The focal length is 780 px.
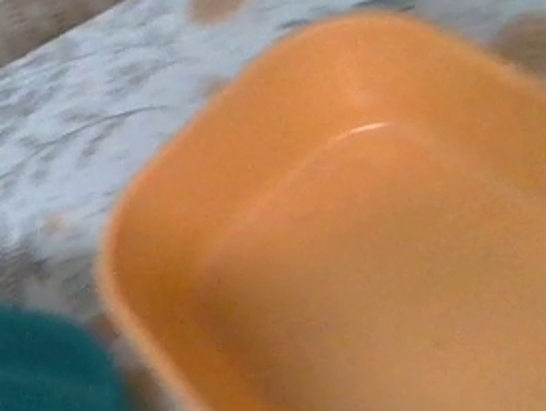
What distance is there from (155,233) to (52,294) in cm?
9.5

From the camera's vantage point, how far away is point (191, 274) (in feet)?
1.163

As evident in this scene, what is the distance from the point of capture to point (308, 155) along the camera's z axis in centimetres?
36.8

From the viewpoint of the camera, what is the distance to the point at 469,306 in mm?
315

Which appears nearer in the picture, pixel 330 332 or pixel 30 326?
pixel 30 326

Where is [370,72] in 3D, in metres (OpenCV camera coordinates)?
(0.040, -0.056, 0.345)

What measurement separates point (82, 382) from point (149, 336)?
8.3 cm

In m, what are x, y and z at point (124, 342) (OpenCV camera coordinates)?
(-0.071, 0.066, 0.363)

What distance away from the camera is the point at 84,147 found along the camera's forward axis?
440 millimetres

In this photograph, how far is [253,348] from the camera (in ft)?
1.096

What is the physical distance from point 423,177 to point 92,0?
273 mm

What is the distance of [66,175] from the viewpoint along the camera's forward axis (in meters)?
0.434

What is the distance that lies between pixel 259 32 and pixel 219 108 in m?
0.121

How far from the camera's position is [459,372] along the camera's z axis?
0.303 meters

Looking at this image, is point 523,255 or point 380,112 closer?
point 523,255

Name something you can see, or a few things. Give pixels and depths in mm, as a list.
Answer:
- orange plastic tray (447, 292): 321 mm

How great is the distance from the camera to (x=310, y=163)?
36.9cm

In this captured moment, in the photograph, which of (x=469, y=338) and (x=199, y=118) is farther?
(x=199, y=118)
